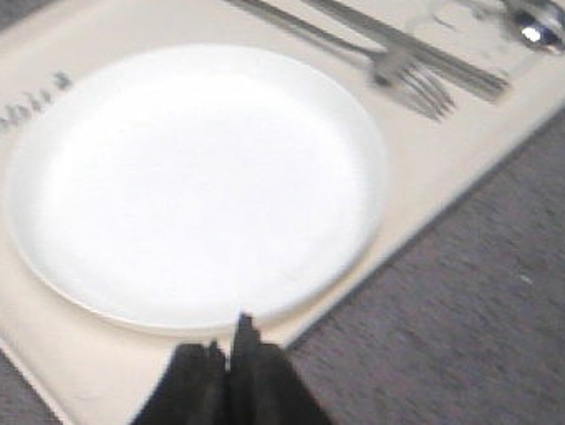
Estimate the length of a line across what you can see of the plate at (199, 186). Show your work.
Real size ≈ 18.2 cm
Opposite edges: (5, 190), (385, 190)
Apparent size = 385 - 5 = 380 px
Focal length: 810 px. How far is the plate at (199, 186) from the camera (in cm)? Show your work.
Distance = focal length · real size / apparent size = 810 · 18.2 / 380 = 38.8 cm
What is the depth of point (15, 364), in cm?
34.1
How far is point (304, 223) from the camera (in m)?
0.386
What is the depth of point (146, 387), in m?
0.338
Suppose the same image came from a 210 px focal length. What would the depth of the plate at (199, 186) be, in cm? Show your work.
Distance = focal length · real size / apparent size = 210 · 18.2 / 380 = 10.1 cm
